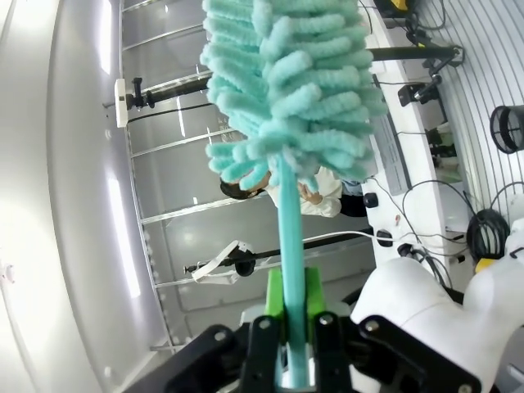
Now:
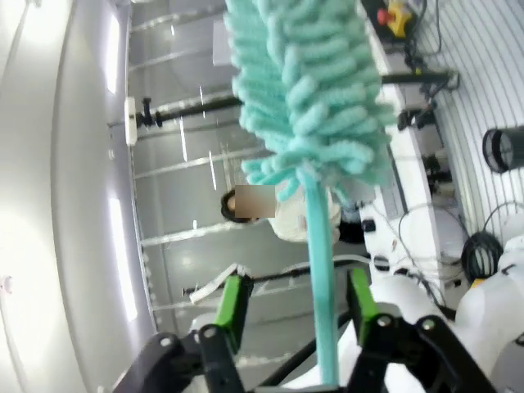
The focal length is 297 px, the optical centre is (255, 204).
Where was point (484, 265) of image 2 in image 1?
[490, 244]
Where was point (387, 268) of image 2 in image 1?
[390, 243]
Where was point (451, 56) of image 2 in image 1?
[456, 31]
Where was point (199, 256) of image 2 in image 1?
[200, 232]
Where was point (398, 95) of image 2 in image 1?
[400, 68]
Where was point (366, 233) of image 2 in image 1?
[368, 208]
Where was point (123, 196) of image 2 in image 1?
[121, 176]
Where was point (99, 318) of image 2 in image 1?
[103, 300]
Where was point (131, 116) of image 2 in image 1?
[121, 98]
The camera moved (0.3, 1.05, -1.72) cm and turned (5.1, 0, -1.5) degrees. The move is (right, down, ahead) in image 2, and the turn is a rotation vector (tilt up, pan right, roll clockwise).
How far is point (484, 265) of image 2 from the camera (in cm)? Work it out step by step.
Match in image 1: (490, 244)
Lens distortion: too large to triangulate
Depth: about 47.8 cm
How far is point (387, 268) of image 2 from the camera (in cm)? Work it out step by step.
Match in image 1: (390, 243)
Lens distortion: too large to triangulate
Depth: about 100.2 cm
